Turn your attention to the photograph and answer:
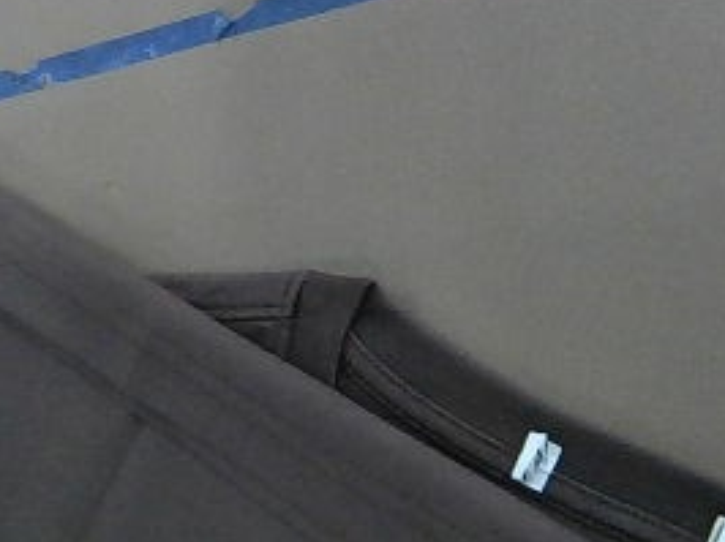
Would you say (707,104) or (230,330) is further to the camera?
(230,330)

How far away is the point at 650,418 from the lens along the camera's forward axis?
0.330m

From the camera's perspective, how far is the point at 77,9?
0.401 m

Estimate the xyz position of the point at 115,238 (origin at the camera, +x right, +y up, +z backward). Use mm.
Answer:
(-76, 10, -386)

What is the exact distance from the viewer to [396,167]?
0.359 meters

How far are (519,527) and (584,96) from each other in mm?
115

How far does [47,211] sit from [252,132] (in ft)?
0.242

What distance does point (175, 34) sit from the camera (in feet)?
1.273

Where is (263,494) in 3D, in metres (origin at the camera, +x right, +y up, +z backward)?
(-0.028, -0.062, -0.355)

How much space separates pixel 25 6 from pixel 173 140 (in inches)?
2.99

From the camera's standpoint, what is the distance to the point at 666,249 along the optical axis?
33.3 centimetres

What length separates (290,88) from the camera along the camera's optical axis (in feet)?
1.225

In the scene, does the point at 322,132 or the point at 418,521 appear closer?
the point at 418,521

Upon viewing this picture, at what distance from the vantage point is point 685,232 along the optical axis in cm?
33.2

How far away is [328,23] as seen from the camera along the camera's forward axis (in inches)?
14.62

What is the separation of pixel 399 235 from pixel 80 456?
11.7 cm

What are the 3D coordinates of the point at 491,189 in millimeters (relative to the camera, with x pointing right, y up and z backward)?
(35, 23, -350)

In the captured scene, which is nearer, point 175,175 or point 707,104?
point 707,104

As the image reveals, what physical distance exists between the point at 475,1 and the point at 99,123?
0.125 m

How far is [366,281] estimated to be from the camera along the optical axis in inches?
13.94
